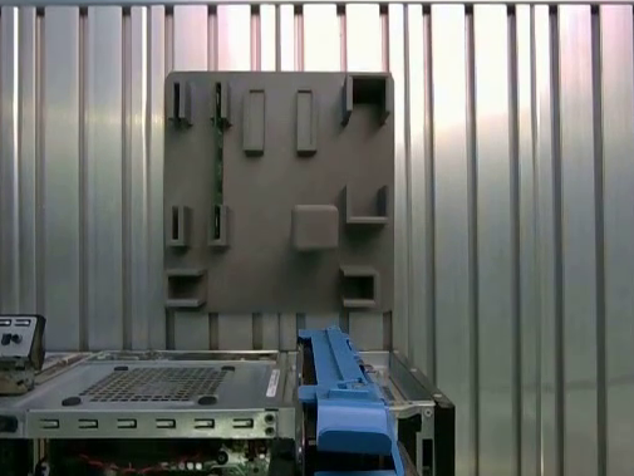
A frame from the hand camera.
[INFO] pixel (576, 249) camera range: 18 inches
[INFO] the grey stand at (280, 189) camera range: 18 inches
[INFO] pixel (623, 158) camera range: 18 inches
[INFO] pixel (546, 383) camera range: 18 inches
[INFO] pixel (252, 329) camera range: 18 inches
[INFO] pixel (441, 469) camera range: 11 inches
